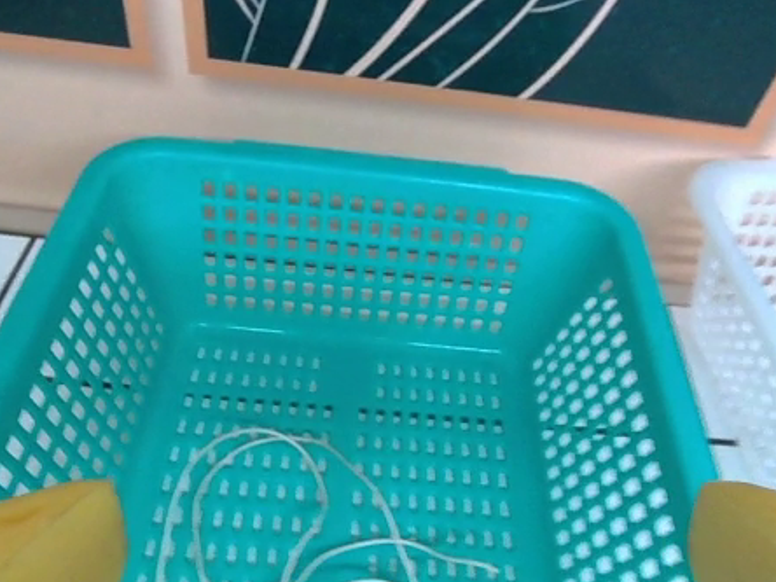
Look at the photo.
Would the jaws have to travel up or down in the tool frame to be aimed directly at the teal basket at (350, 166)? down
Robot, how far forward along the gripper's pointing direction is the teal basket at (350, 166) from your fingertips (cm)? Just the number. 25.5
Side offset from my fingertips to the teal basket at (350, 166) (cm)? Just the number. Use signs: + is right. -2.6
